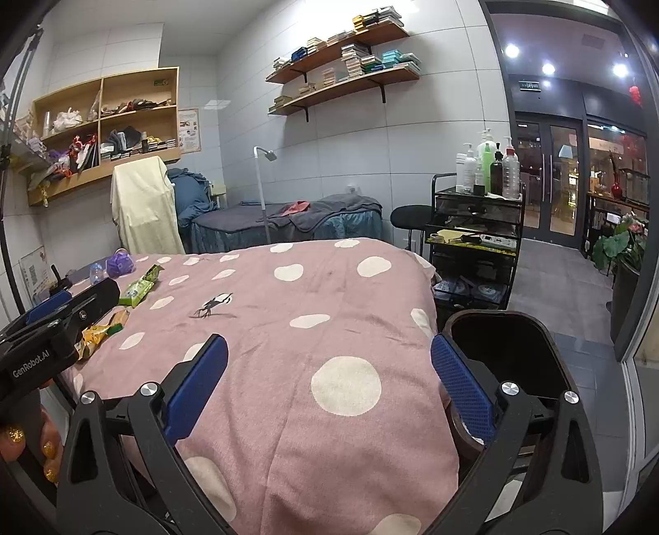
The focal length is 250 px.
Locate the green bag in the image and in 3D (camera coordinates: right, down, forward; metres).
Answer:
(138, 288), at (-0.532, 0.061, 0.553)

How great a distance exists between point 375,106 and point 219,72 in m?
2.551

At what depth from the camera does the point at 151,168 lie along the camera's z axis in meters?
1.378

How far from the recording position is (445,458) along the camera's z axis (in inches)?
6.36

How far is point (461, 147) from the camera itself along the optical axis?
1094mm

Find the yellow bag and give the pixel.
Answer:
[97, 333]

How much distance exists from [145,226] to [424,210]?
5.575 feet

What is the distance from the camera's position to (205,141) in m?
2.615

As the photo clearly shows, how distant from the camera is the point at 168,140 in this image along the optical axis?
1648mm

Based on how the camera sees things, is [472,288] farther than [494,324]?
Yes

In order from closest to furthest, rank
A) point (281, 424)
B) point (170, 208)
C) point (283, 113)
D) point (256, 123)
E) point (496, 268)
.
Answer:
point (281, 424)
point (496, 268)
point (170, 208)
point (283, 113)
point (256, 123)

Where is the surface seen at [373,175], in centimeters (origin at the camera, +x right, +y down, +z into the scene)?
(27.0, -58.0, 152.9)

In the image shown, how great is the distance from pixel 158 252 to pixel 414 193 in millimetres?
1677

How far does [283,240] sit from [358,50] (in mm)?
1247

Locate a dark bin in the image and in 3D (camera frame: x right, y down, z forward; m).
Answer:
(507, 362), at (0.364, 0.199, 0.403)

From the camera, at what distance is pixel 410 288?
42.3 cm

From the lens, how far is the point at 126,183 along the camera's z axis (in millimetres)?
1239

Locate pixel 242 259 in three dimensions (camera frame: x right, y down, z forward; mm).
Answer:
(-259, -21, 716)

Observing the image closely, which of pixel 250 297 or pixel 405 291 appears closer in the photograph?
pixel 405 291

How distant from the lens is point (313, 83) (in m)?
1.408
